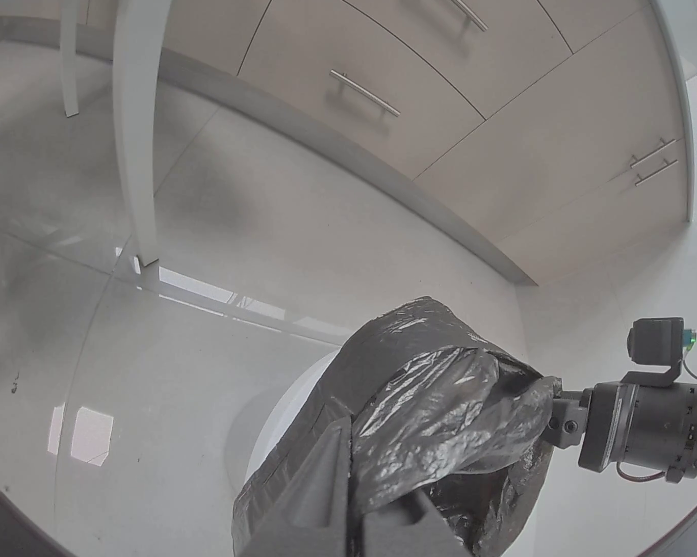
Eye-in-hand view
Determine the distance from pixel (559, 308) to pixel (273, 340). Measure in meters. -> 1.074 m
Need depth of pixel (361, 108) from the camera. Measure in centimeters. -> 48.2 cm
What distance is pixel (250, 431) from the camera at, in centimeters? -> 32.4 cm
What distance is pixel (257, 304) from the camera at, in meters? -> 0.407 m
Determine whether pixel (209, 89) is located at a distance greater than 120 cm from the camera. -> no
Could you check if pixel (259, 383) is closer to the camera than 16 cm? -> no
